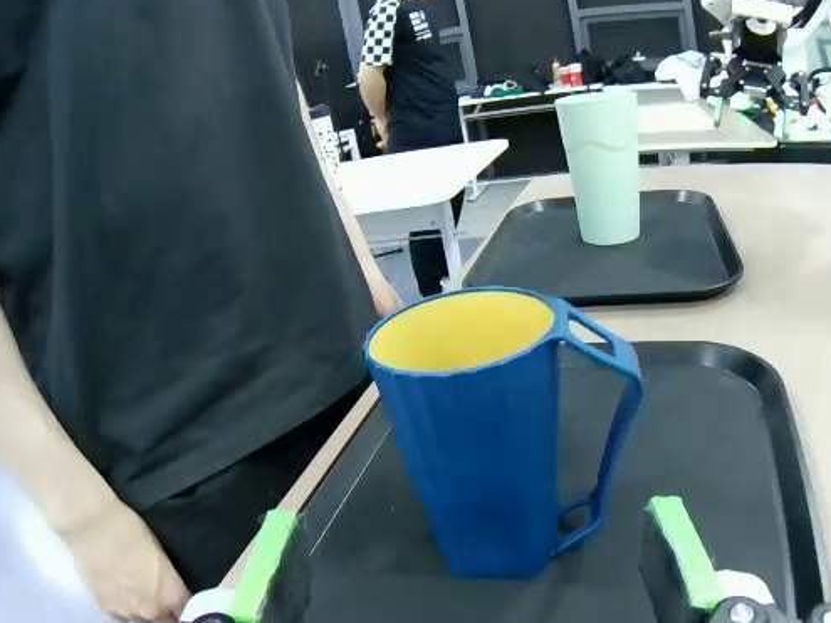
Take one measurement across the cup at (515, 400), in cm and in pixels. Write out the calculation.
True size ≈ 12.6 cm
Opposite edges: (475, 289), (570, 547)
Size in the image = √((570 − 475)² + (547 − 289)²) = 275 px
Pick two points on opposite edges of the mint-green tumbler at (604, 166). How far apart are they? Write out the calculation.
True size ≈ 7.4 cm
Opposite edges: (569, 168), (638, 166)
Size in the image = √((638 − 569)² + (168 − 166)²) = 69 px
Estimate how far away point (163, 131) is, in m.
0.36
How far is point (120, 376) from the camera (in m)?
0.37
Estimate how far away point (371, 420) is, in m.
0.39
